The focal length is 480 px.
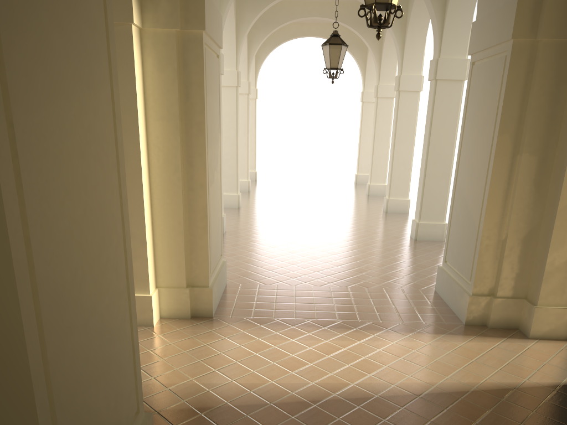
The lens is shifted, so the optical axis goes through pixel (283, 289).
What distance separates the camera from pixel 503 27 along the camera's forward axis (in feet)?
19.1

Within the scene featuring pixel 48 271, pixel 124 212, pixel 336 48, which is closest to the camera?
pixel 48 271

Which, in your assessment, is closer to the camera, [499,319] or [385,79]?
[499,319]

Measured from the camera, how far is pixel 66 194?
2322 mm

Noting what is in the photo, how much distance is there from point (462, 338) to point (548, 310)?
114 centimetres

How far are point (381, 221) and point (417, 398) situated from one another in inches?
380

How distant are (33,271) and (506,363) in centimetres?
521

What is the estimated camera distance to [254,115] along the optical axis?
21.7 m

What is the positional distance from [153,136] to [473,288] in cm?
462

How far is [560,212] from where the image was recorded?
19.2 feet

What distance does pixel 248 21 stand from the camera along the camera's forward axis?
538 inches

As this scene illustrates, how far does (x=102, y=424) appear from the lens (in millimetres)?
2876

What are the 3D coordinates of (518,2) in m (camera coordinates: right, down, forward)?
(2.65, -3.24, 5.46)

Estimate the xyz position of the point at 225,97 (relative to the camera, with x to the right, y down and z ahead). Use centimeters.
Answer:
(-171, -568, 1429)

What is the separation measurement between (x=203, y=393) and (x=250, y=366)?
2.37 feet

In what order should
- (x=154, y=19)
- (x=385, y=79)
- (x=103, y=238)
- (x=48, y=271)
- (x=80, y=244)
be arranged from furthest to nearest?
(x=385, y=79)
(x=154, y=19)
(x=103, y=238)
(x=80, y=244)
(x=48, y=271)

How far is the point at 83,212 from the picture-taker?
2515 mm

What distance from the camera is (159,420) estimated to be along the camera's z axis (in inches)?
173

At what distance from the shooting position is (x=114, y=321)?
3.03m

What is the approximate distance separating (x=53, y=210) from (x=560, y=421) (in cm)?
462

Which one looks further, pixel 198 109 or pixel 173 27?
pixel 198 109

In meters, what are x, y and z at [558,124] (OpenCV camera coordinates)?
(3.30, -1.99, 5.82)

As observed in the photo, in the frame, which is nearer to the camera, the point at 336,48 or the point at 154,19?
the point at 154,19
